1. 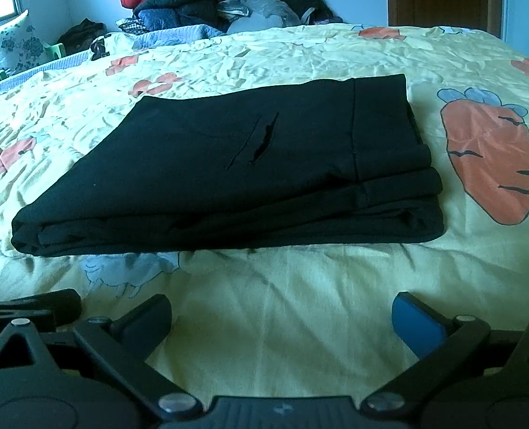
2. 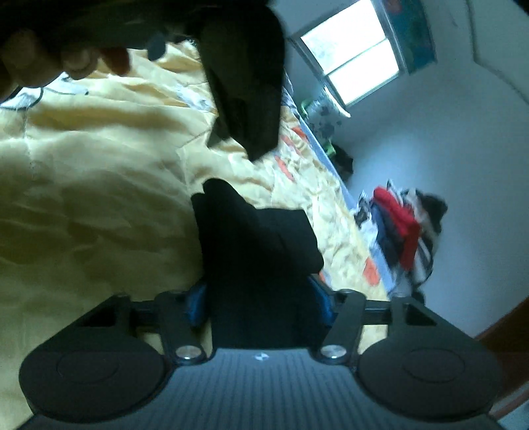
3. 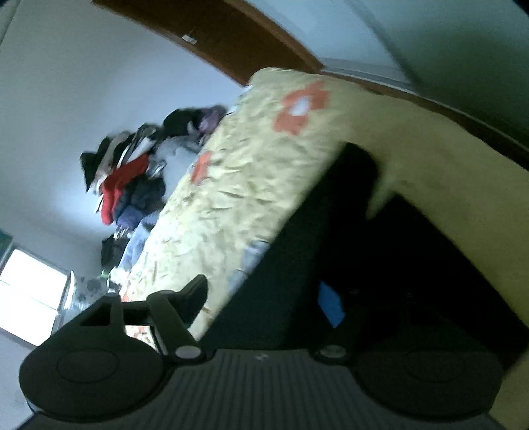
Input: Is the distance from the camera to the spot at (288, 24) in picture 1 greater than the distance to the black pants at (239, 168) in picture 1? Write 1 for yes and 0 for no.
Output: 1
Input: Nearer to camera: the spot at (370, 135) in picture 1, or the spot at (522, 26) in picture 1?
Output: spot at (370, 135) in picture 1
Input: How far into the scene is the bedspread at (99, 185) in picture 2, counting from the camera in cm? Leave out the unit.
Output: 12.8
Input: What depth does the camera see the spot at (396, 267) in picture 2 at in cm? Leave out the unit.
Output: 181.5
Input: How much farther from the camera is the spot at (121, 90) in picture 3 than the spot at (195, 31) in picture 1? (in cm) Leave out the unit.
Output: 81.5
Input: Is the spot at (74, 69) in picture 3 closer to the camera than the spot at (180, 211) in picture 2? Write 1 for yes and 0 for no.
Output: 0
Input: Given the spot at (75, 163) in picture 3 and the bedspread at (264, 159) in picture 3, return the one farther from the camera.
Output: spot at (75, 163) in picture 3
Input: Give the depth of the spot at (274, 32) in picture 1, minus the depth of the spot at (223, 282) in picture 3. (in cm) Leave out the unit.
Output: 43.9
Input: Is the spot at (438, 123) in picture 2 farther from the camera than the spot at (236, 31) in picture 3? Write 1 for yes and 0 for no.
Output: 1
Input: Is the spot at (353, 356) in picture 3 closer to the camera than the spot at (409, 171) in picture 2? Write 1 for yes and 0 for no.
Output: 1
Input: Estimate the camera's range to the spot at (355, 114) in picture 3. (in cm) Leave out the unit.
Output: 20.1
